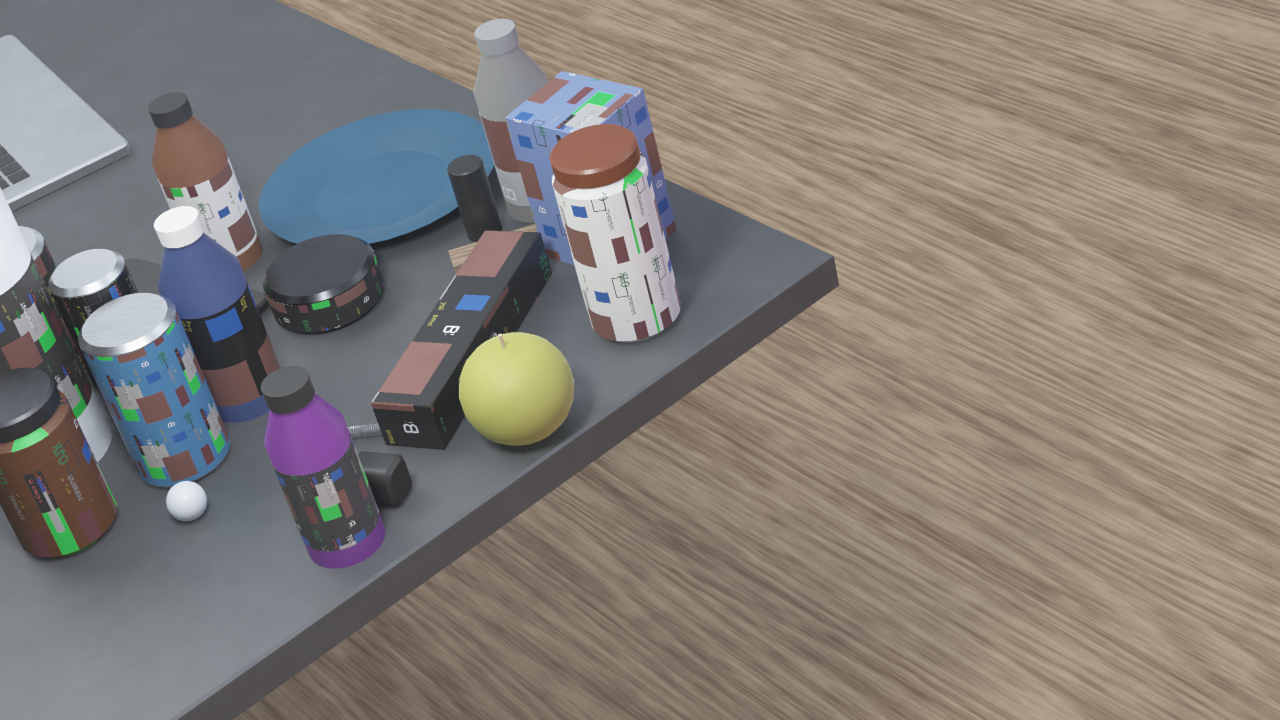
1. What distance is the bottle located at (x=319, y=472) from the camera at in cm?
Depth: 131cm.
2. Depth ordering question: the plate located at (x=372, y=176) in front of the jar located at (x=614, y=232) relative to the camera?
nope
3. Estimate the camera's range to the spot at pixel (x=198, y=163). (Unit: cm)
Approximately 160cm.
